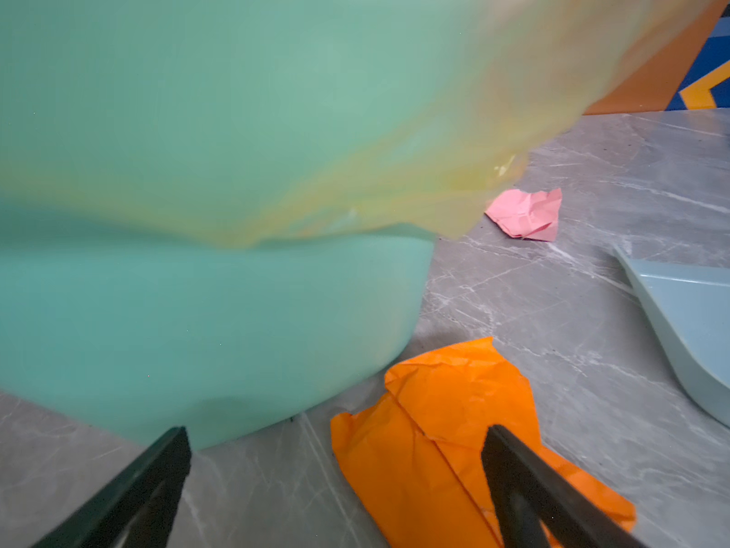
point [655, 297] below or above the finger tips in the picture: Above.
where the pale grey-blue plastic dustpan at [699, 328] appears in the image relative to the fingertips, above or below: Above.
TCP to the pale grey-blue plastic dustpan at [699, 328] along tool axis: 7.9 cm.
